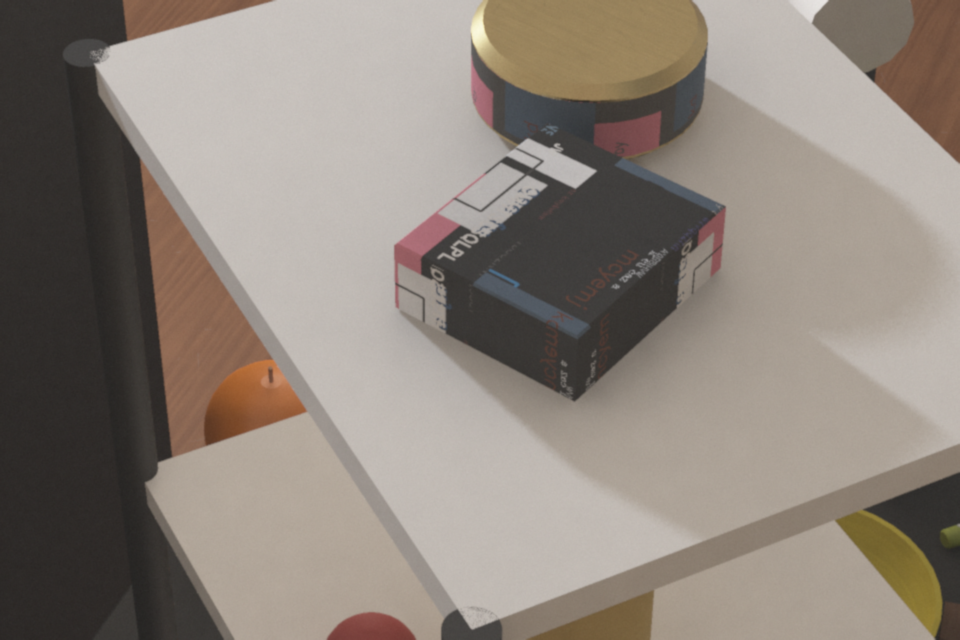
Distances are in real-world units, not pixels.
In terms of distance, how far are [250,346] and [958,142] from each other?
0.814 m

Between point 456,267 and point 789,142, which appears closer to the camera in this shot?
point 456,267

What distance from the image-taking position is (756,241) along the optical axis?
2.813 ft

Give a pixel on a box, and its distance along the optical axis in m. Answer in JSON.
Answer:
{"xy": [559, 259], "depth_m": 0.806}

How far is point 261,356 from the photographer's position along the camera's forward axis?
2.443 metres

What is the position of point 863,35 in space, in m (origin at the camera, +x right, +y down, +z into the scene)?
(0.217, -0.161, 1.418)

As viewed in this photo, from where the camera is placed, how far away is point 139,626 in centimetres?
114.4

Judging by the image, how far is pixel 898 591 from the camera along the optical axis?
1.326 metres

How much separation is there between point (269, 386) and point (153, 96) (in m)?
0.460

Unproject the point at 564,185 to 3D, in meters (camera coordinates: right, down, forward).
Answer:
(0.028, -0.045, 0.834)

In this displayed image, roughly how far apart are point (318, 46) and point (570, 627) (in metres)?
0.238

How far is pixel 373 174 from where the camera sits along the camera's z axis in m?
0.884

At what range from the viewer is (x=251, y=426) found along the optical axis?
1.352 metres

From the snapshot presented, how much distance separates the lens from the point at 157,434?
79.70 inches

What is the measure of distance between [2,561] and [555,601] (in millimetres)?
1155

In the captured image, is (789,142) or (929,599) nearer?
(789,142)

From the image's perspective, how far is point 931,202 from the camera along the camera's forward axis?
874 millimetres

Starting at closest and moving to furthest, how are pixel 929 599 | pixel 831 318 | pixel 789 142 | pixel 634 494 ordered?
pixel 634 494 < pixel 831 318 < pixel 789 142 < pixel 929 599
